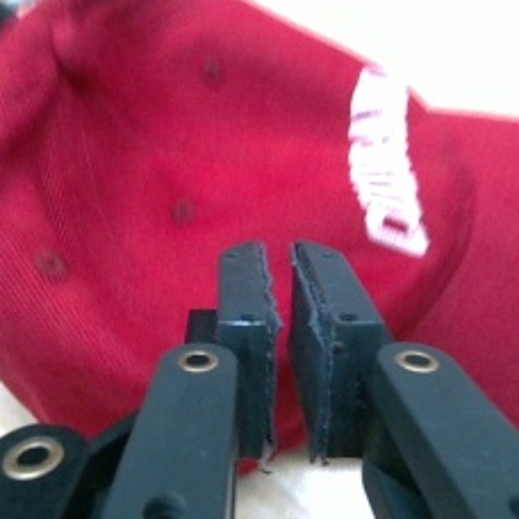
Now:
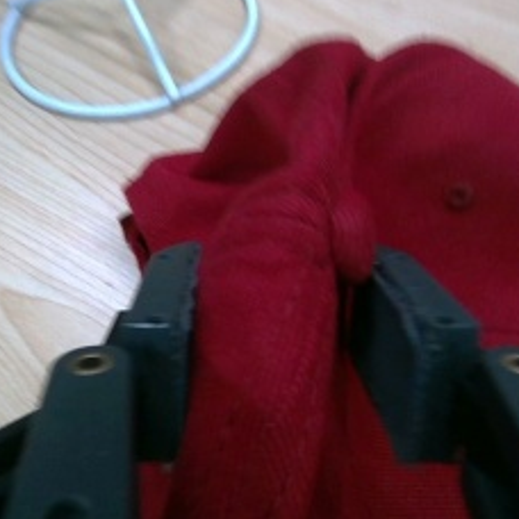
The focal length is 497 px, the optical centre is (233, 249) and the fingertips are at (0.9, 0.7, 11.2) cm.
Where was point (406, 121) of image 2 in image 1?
[169, 28]
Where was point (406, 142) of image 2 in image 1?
[170, 42]
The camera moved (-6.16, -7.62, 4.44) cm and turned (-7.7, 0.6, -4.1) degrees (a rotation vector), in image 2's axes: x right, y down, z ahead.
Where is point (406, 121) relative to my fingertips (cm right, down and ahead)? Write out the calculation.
Same point in image 1: (169, 28)
Lens distortion: small
Corrected for the turn = (169, 28) rotated by (7.7, -0.6, 4.1) degrees = (178, -63)
Shift in x = 178 − 406 = -228 px
Pixels from centre = 178 − 233 = -55 px
Depth = (focal length × move right − pixels from centre × move ahead) ÷ shift = (497 × (-6.16) − (-55) × 4.44) ÷ (-228) = (-3061.52 − (-244.2)) ÷ (-228) = -2817.32 ÷ (-228) = 12.4 cm
Right of the camera = (x − centre x) × depth ÷ focal length = (406 − 233) × 12.4 ÷ 497 = 4.3 cm
Down from the camera = (y − centre y) × depth ÷ focal length = (121 − 249) × 12.4 ÷ 497 = -3.2 cm
From the fingertips = (right, down, depth) − fingertips = (4.3, -3.2, 12.4) − (0.9, 0.7, 11.2) = (3.4, -3.9, 1.2) cm
Is that point where the fingertips would close? no
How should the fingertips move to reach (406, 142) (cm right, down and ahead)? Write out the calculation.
Same point in image 1: (170, 42)
Lens distortion: small
Corrected for the turn = (170, 42) rotated by (7.7, -0.6, 4.1) degrees = (179, -46)
Shift in x = 179 − 406 = -227 px
Pixels from centre = 179 − 233 = -54 px
Depth = (focal length × move right − pixels from centre × move ahead) ÷ shift = (497 × (-6.16) − (-54) × 4.44) ÷ (-227) = (-3061.52 − (-239.76)) ÷ (-227) = -2821.76 ÷ (-227) = 12.4 cm
Right of the camera = (x − centre x) × depth ÷ focal length = (406 − 233) × 12.4 ÷ 497 = 4.3 cm
Down from the camera = (y − centre y) × depth ÷ focal length = (142 − 249) × 12.4 ÷ 497 = -2.7 cm
From the fingertips = (right, down, depth) − fingertips = (4.3, -2.7, 12.4) − (0.9, 0.7, 11.2) = (3.4, -3.4, 1.2) cm
Is that point where the fingertips would close? no
